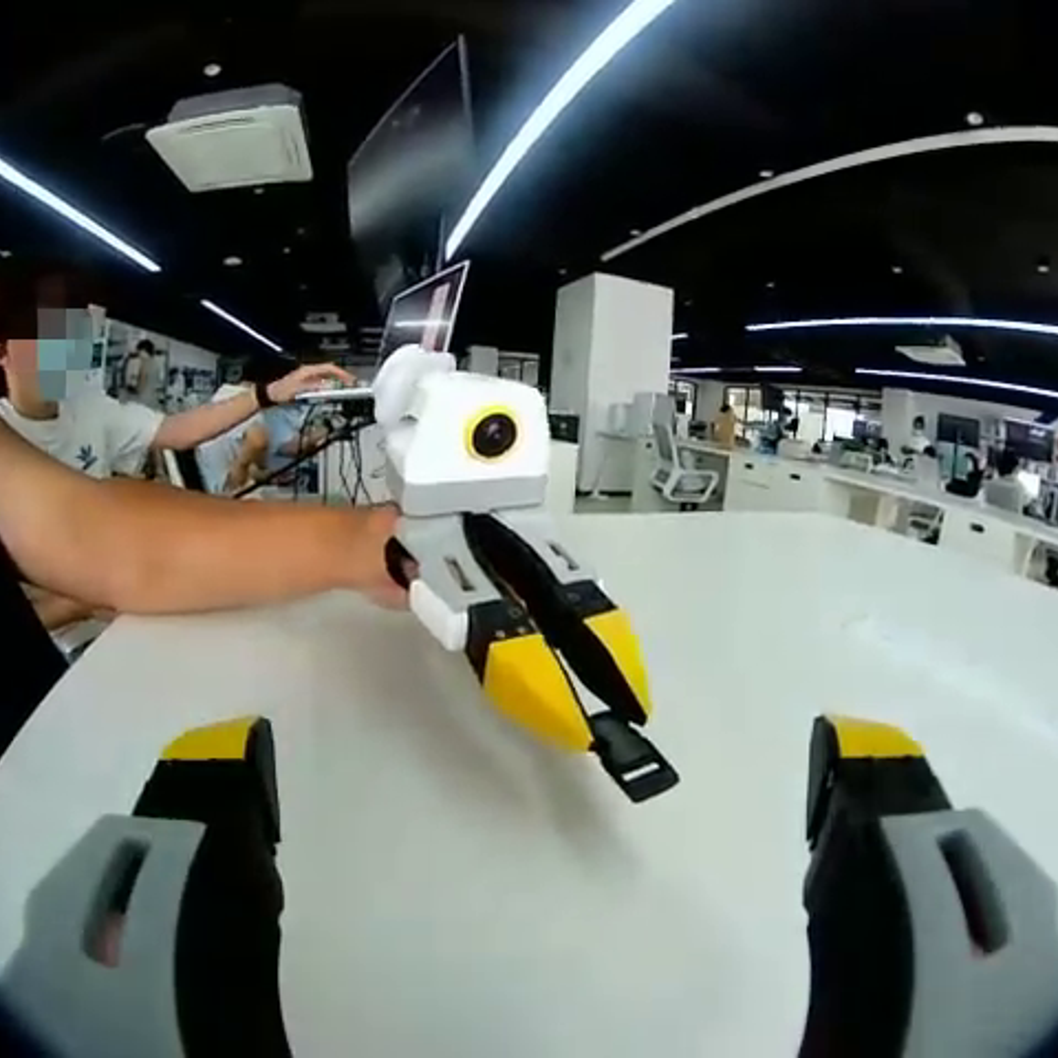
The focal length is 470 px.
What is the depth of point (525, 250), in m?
4.157
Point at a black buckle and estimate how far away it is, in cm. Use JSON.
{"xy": [633, 761], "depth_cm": 14.0}
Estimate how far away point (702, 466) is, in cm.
337.4
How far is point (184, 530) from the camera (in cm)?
25.9
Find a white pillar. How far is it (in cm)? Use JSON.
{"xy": [613, 331], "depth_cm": 453.5}
